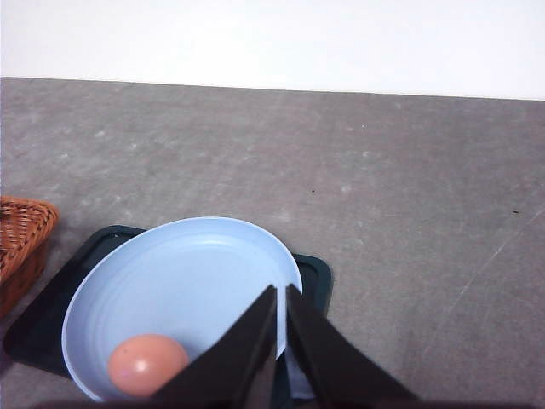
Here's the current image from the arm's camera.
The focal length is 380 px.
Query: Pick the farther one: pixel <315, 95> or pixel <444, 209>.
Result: Pixel <315, 95>.
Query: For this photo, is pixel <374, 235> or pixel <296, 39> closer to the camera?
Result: Pixel <374, 235>.
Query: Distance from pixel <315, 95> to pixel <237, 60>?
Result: 16.1 centimetres.
